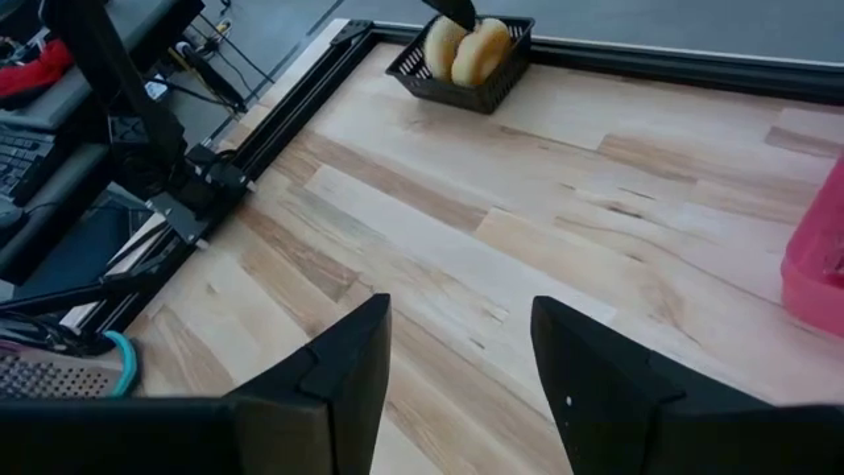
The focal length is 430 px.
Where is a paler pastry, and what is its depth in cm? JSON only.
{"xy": [484, 45], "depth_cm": 46.7}
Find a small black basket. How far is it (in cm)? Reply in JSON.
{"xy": [479, 98], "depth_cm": 48.0}
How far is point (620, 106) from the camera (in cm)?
42.4
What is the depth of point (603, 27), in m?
1.80
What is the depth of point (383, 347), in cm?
9.3
